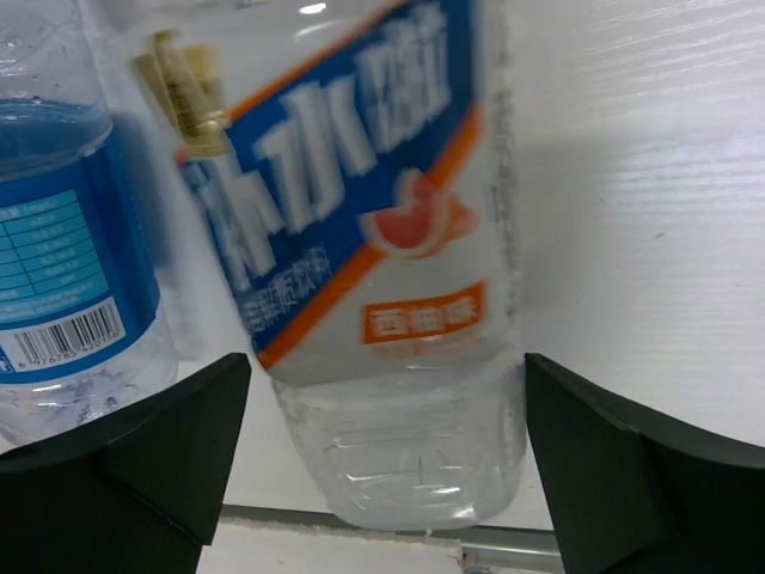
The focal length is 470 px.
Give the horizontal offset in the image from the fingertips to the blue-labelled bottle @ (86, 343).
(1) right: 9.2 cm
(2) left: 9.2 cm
2

